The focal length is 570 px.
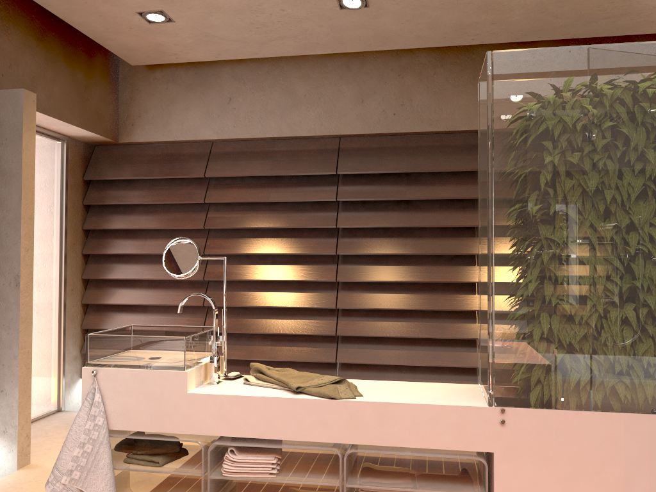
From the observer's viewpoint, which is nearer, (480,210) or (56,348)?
(480,210)

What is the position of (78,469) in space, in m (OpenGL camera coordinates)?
(-0.91, -0.81, -2.06)

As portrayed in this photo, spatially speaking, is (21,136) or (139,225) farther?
(139,225)

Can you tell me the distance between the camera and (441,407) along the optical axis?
193cm

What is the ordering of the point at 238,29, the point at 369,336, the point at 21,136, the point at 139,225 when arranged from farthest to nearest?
1. the point at 139,225
2. the point at 369,336
3. the point at 238,29
4. the point at 21,136

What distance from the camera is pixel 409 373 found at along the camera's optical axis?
3937mm

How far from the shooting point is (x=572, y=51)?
188cm

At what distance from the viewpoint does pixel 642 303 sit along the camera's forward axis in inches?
71.8

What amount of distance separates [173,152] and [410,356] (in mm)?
2332

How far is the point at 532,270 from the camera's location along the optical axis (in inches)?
74.2

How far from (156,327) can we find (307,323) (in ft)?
5.54

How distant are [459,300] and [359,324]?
0.71 meters

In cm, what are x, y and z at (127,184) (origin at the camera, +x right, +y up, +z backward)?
(-154, 47, -436)

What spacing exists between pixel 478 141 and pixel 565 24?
5.44 ft

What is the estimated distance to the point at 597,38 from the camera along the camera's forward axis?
149 inches

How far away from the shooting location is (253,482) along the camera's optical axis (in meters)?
2.31

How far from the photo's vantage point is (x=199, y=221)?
419 centimetres

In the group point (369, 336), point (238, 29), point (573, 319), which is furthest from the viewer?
point (369, 336)

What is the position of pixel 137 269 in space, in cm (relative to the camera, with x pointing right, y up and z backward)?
(-144, -18, -428)

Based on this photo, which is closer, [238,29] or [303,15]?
[303,15]

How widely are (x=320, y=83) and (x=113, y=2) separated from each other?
151 centimetres

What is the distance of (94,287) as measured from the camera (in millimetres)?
4372

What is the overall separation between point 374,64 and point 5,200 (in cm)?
252
